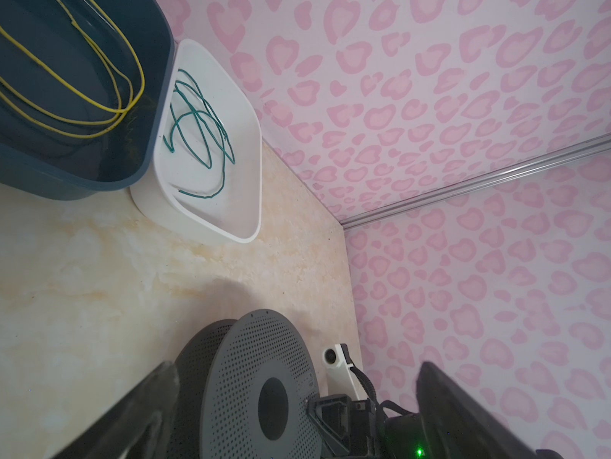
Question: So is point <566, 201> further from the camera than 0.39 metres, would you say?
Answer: yep

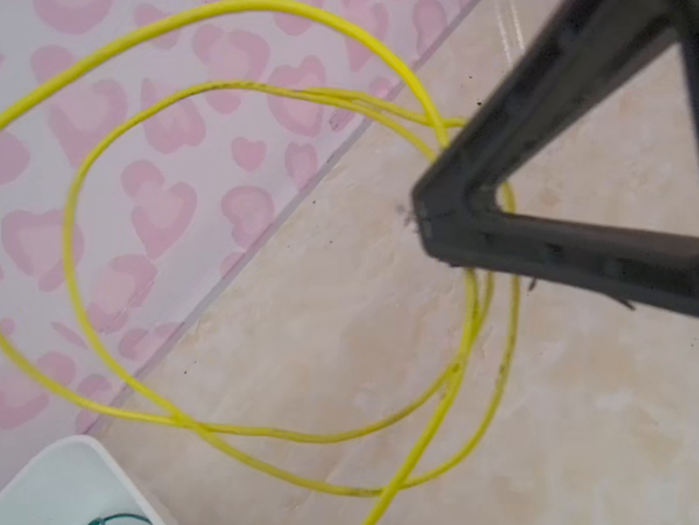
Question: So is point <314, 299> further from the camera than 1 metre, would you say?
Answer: nope

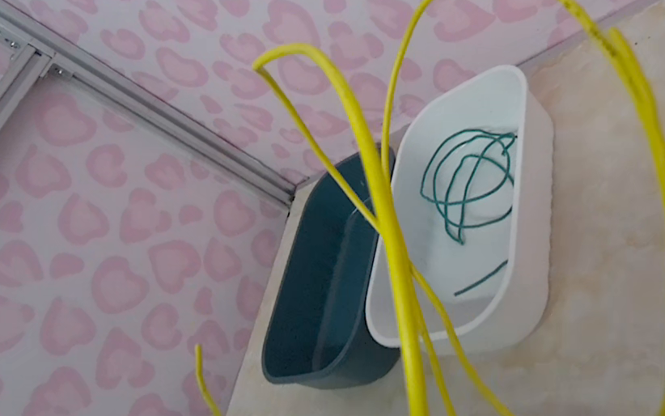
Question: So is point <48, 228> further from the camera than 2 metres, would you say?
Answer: nope

